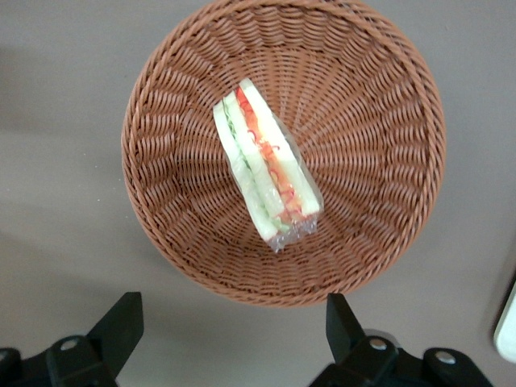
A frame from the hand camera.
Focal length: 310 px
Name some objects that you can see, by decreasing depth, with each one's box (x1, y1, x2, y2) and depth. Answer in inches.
- brown wicker basket: [122, 0, 445, 306], 12.0 in
- wrapped sandwich: [214, 79, 323, 252], 8.7 in

